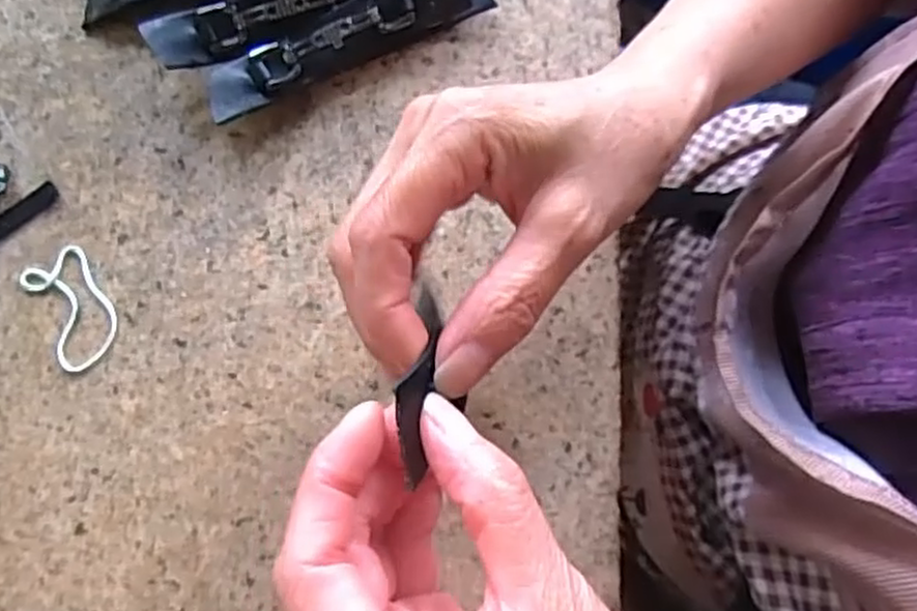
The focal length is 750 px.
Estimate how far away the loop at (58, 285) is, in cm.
30.0
